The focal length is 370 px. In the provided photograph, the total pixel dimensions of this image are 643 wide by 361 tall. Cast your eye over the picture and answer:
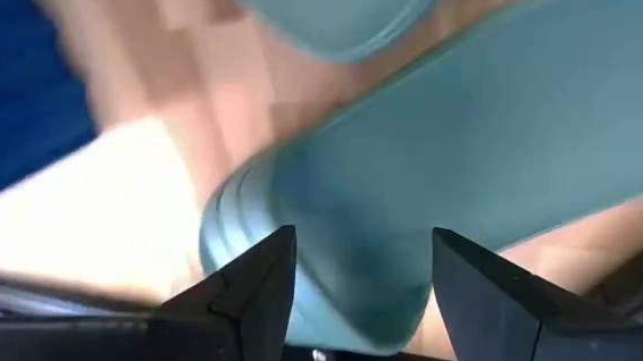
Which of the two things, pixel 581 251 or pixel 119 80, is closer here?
pixel 581 251

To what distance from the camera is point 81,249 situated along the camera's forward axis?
1.061ft

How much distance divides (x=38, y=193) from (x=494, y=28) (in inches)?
13.39

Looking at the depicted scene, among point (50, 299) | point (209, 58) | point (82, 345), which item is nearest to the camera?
point (82, 345)

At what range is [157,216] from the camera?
26.5 cm

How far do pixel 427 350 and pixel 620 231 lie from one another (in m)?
0.141

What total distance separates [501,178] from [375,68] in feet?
0.227

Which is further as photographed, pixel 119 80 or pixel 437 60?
pixel 119 80

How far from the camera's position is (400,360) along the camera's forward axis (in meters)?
0.256

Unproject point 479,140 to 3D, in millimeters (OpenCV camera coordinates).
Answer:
(62, -16, 140)

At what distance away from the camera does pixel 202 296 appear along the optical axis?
6.4 centimetres

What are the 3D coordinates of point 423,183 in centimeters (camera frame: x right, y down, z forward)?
(4.4, 0.1, 15.6)

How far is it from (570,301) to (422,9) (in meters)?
0.107

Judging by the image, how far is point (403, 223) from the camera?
0.165 m

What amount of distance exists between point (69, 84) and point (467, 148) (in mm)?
205

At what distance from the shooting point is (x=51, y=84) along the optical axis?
0.189 meters

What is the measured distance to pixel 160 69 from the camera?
0.197m

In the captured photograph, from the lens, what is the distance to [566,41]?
118 mm

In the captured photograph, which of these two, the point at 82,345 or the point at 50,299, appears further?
the point at 50,299

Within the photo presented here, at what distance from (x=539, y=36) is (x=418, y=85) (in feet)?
0.142

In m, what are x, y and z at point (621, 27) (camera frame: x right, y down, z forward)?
(0.096, -0.049, 0.113)

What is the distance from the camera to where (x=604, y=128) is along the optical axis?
125 millimetres

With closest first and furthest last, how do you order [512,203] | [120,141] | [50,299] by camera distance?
[512,203] → [120,141] → [50,299]
